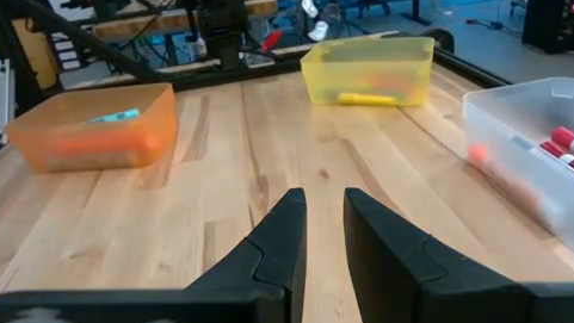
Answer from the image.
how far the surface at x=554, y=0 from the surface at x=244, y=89 3.31 meters
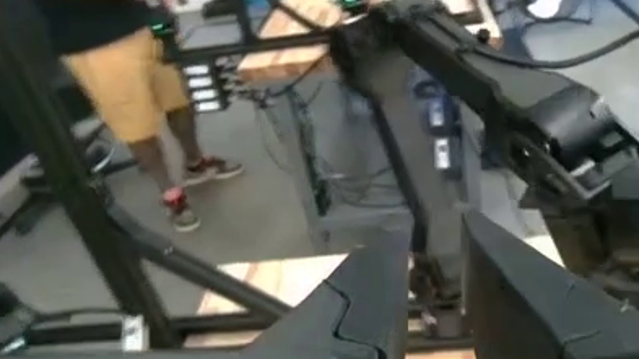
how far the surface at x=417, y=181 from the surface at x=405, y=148 0.04 meters
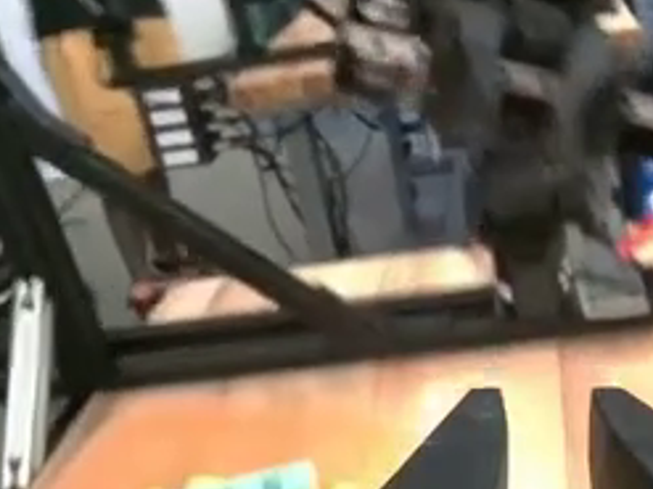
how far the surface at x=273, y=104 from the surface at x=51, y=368 1.05 meters
